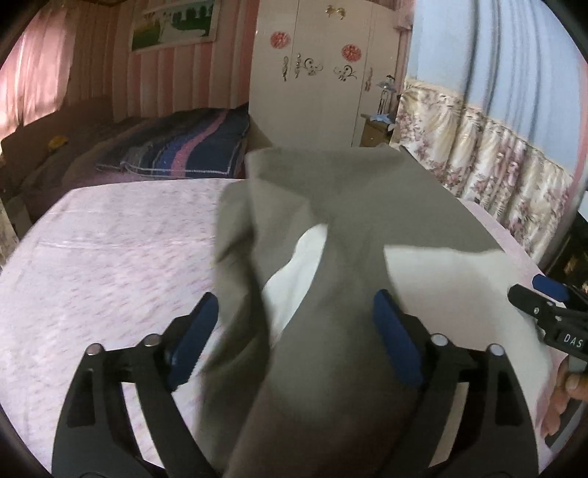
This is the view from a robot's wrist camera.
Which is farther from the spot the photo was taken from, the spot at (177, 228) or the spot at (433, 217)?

the spot at (177, 228)

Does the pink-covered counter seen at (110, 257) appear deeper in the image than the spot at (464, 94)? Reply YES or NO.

NO

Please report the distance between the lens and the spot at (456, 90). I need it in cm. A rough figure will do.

roughly 29 centimeters

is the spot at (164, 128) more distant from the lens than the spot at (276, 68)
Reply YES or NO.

NO

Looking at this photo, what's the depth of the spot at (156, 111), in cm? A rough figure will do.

roughly 238 centimeters

